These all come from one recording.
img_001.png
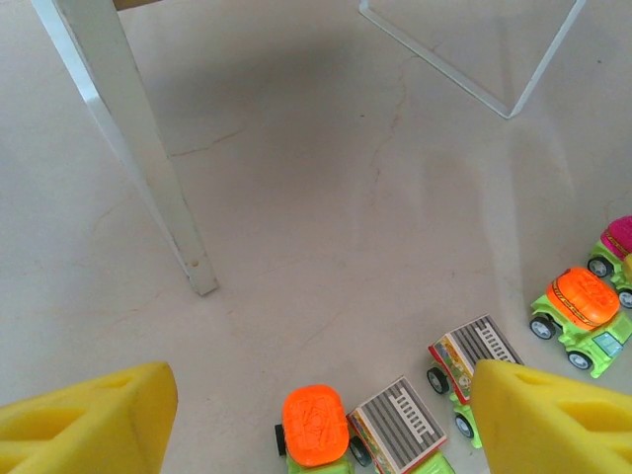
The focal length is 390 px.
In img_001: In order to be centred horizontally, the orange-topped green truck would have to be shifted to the left.
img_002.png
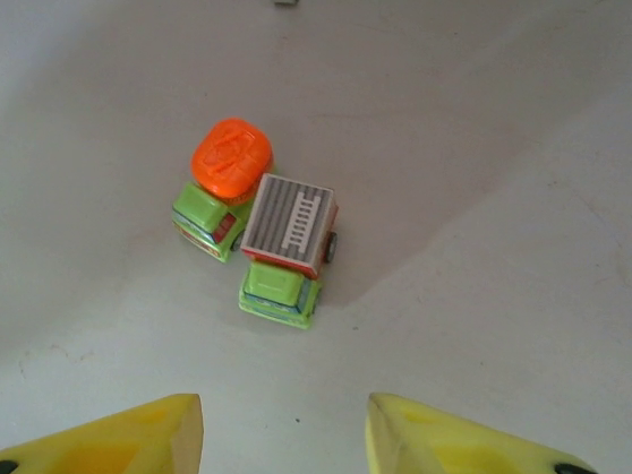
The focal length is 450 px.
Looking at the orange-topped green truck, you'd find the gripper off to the right in this shot.
